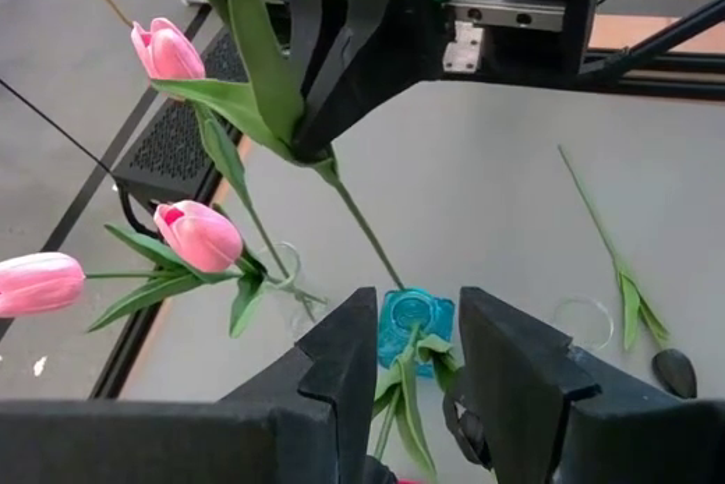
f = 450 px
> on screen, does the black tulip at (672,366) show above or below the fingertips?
below
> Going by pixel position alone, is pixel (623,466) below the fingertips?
yes
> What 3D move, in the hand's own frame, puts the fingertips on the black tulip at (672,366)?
right by 27.2 centimeters; down by 20.7 centimeters; forward by 26.6 centimeters
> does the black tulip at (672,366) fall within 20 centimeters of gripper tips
no
